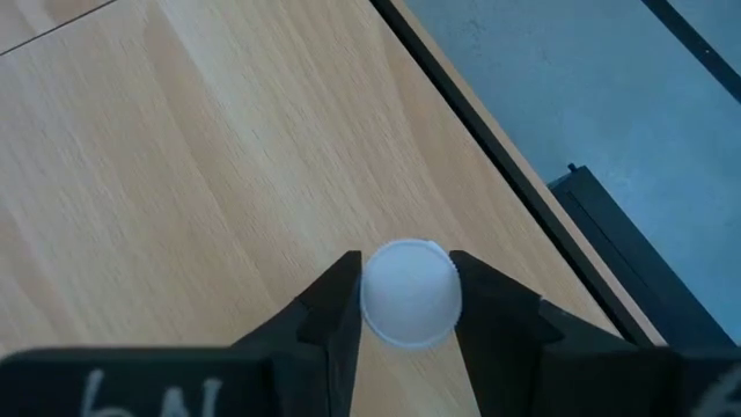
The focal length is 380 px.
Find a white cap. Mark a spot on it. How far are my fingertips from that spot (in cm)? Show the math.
Where the fingertips would meet: pixel (407, 270), depth ≈ 10.9 cm
White cap: pixel (410, 284), depth ≈ 9.1 cm
Forward = object depth - fingertip depth = 9.1 - 10.9 = -1.8 cm
Right of the fingertips ≈ -0.1 cm
Down from the fingertips ≈ 0.0 cm
Straight-line distance = √(forward² + right² + down²) = √((-1.8)² + (-0.1)² + 0.0²) = 1.8 cm
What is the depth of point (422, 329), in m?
0.090
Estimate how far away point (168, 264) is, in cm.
15.0
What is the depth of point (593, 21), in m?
1.174
